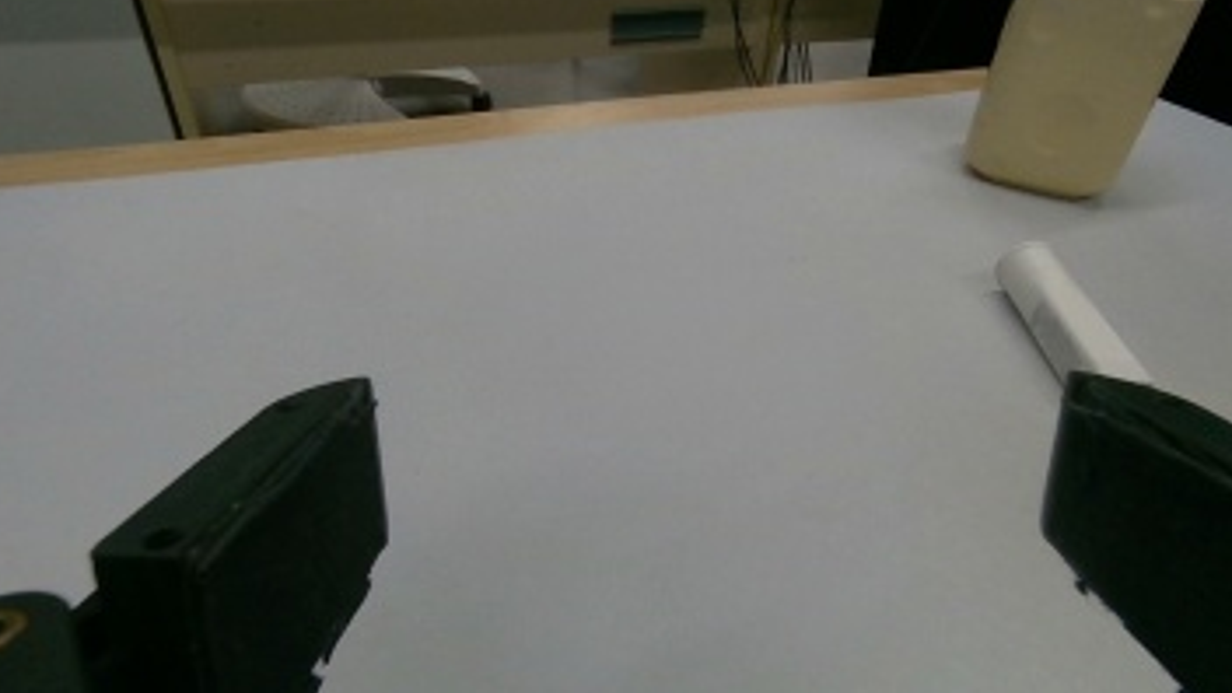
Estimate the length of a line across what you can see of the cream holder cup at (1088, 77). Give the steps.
Physical span ≈ 8.2 cm
Edge pixels: (1000, 45), (1154, 102)
Span in pixels = sqrt((1154 - 1000)^2 + (102 - 45)^2) = 164 px
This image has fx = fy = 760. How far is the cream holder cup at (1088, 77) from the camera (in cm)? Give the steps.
Distance = focal length * physical span / span in pixels = 760 * 8.2 / 164 = 38.0 cm
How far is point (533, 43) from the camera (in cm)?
148.4
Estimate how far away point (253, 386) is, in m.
0.26
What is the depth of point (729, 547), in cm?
22.2
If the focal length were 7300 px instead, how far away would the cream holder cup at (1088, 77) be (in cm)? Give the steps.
Distance = focal length * physical span / span in pixels = 7300 * 8.2 / 164 = 365.0 cm
